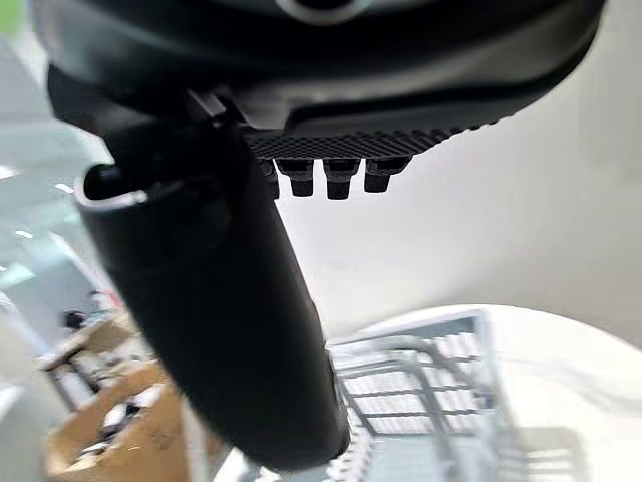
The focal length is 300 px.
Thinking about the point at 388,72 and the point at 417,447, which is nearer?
the point at 388,72

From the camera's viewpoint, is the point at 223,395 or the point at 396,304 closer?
the point at 223,395

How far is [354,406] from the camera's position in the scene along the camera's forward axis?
46.8 cm

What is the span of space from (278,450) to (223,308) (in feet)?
0.14

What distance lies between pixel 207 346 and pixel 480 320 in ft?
1.16

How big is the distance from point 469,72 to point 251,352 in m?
0.06

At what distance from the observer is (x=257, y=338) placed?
0.202ft

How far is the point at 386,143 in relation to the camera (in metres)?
0.08

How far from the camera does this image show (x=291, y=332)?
6.4cm

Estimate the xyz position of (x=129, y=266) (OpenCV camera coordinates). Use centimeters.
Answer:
(-3.3, 0.3, 5.3)

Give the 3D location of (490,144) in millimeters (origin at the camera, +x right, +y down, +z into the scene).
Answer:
(330, -207, 586)

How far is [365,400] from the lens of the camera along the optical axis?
1.505ft

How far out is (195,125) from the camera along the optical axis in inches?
2.00

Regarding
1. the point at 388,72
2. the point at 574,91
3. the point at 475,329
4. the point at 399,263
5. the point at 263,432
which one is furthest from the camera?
the point at 399,263

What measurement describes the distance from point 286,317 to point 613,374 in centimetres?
55.2

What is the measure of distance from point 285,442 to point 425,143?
0.08 meters

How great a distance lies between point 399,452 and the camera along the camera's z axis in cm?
44.6

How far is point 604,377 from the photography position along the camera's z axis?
407mm

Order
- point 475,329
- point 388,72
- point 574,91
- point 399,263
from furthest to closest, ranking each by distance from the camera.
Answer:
point 399,263
point 574,91
point 475,329
point 388,72

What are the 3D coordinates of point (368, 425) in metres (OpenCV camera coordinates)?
(0.077, 0.272, 0.473)

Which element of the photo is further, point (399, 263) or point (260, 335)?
point (399, 263)

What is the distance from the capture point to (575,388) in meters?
0.42

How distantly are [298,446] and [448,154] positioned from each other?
2.124 ft
